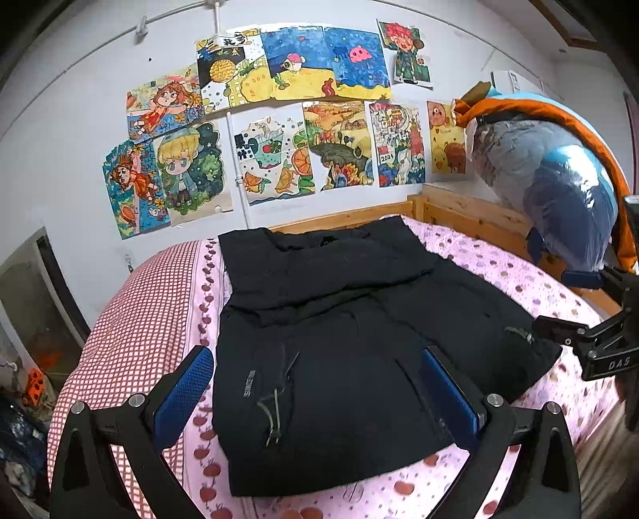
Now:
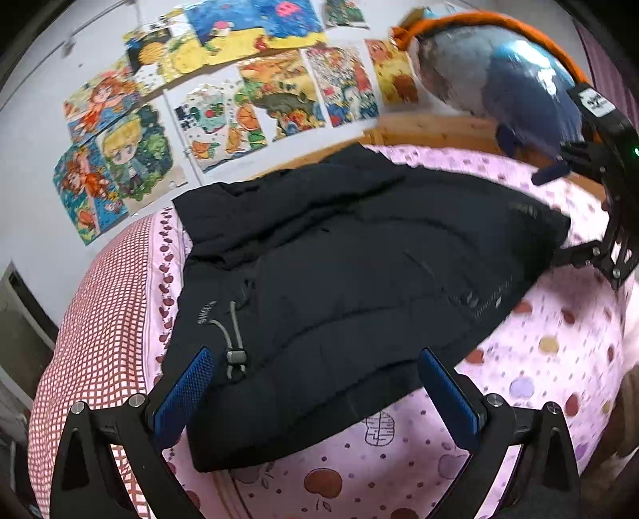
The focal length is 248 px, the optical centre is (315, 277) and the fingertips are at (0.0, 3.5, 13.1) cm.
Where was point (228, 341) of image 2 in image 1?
[271, 422]
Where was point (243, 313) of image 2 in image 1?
[282, 401]
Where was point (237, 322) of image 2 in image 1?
[278, 409]
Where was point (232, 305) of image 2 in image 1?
[275, 392]
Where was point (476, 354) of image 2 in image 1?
[432, 457]
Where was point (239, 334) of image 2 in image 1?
[278, 418]
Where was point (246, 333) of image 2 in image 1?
[283, 419]
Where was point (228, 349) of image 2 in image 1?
[271, 428]
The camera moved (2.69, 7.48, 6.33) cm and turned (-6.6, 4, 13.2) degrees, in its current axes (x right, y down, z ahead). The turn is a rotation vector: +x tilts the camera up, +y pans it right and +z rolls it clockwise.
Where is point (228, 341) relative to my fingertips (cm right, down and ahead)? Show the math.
Same point in image 1: (271, 422)
Lens distortion: noticeable, but triangulation still works here
With the camera's turn undone = (271, 422) rotated by (6.6, -4, -13.2) degrees = (286, 395)
Parallax in x = 286 - 228 = 58 px
Pixels from centre = 286 - 315 = -29 px
Depth = (focal length * move right - pixels from centre * move ahead) / parallax = (248 * 2.69 - (-29) * 6.33) / 58 = (667.12 - (-183.57)) / 58 = 850.69 / 58 = 14.7 cm
Right of the camera ≈ -5.5 cm
Down from the camera ≈ 4.1 cm
From the fingertips = (right, down, depth) - fingertips = (-5.5, 4.1, 14.7) - (0.0, 3.5, 13.1) = (-5.5, 0.6, 1.6) cm
If I closed now, would that point be between the fingertips? no
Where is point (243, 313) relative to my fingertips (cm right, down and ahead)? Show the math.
Same point in image 1: (282, 401)
Lens distortion: too large to triangulate
Depth ≈ 15.5 cm
Right of the camera ≈ -4.7 cm
Down from the camera ≈ 2.3 cm
From the fingertips = (right, down, depth) - fingertips = (-4.7, 2.3, 15.5) - (0.0, 3.5, 13.1) = (-4.7, -1.2, 2.4) cm
If I closed now, would that point be between the fingertips? no
